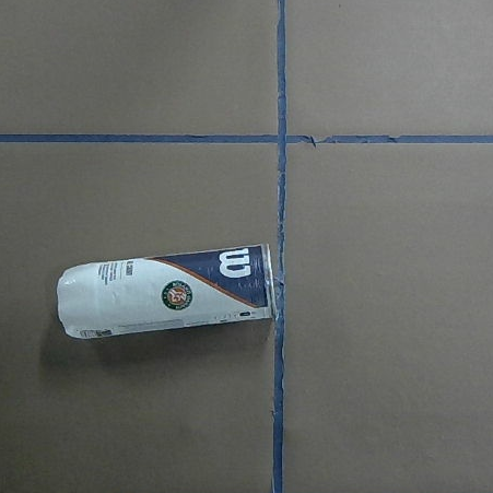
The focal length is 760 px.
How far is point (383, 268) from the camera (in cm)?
84.2
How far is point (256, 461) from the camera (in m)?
0.768
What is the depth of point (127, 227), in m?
0.858
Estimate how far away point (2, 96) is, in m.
0.916
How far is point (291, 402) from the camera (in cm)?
78.9
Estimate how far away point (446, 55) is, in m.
0.939
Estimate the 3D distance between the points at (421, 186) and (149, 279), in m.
0.330
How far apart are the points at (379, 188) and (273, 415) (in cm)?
28.3
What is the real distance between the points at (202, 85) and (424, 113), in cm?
26.9
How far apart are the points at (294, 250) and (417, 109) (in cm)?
23.0
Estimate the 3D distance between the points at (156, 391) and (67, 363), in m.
0.100
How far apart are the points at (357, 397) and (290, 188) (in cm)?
24.6
